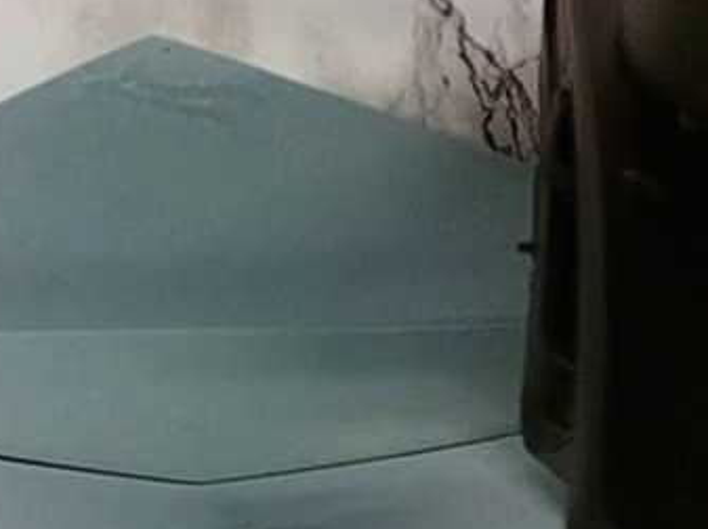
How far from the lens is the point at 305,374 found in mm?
130

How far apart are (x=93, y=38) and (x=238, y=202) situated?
0.04m

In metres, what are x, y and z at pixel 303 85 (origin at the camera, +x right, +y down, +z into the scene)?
(-0.009, -0.033, 0.132)

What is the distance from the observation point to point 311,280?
13.0 cm

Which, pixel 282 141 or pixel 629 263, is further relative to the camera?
pixel 282 141

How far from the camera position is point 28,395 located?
0.12 m

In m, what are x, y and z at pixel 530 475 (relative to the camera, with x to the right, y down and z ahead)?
(0.035, 0.040, 0.135)

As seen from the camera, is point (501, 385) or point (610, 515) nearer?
point (610, 515)

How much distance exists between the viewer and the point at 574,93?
69 millimetres

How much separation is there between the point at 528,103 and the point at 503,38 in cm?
1.4

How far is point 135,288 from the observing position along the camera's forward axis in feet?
0.41

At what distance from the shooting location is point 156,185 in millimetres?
127

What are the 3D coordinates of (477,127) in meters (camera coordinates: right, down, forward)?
(0.024, -0.026, 0.136)

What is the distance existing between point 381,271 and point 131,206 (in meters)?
0.05

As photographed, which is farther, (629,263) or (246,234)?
(246,234)

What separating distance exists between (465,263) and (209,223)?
47mm

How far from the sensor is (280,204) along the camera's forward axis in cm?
13.0

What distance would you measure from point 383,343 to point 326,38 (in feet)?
0.19

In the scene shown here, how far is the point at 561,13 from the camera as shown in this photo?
0.279 ft

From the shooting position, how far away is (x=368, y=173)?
0.13 m
